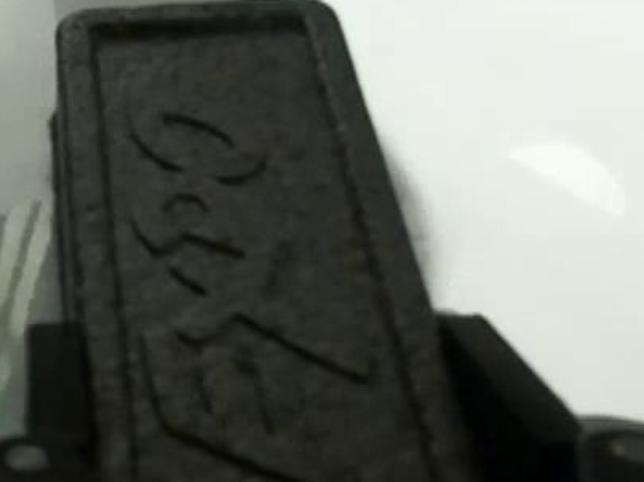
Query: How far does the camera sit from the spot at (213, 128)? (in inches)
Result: Its depth is about 7.5 in.
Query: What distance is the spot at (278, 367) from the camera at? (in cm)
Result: 16.0 cm, roughly.
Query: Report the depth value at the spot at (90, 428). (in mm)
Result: 134 mm.
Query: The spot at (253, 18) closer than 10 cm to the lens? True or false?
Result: false
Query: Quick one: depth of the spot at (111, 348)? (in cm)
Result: I'd say 15.6 cm.
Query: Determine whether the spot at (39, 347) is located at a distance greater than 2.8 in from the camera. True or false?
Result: true
